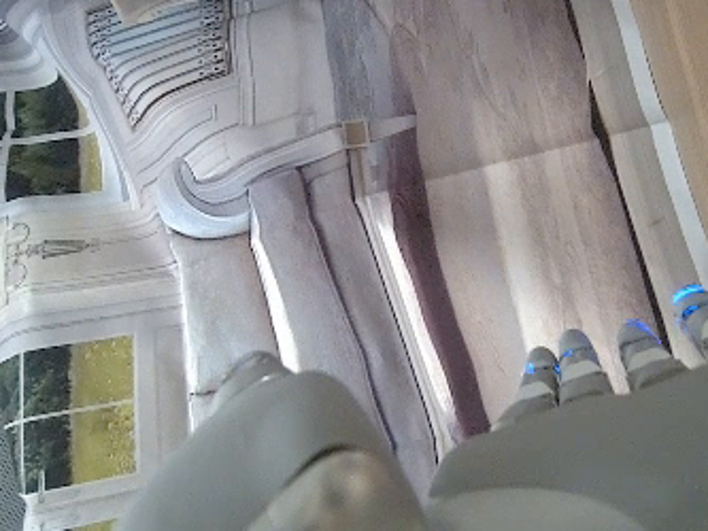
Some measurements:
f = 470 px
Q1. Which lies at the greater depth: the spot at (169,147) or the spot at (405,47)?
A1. spot at (169,147)

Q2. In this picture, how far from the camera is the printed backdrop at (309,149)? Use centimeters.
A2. 48.6

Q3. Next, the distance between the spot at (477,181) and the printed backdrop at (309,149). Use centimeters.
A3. 17.0

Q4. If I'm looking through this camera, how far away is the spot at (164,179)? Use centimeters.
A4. 63.4

